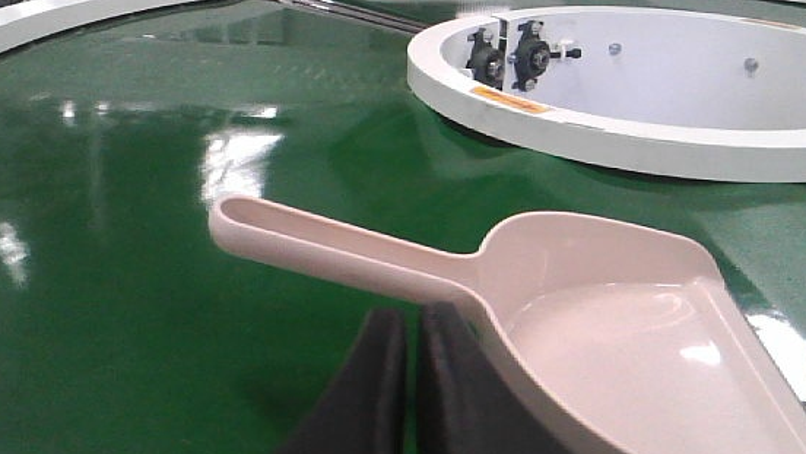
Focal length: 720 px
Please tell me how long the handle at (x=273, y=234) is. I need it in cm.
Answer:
My estimate is 11.8 cm.
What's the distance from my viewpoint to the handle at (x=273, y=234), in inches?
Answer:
Close to 12.3 in.
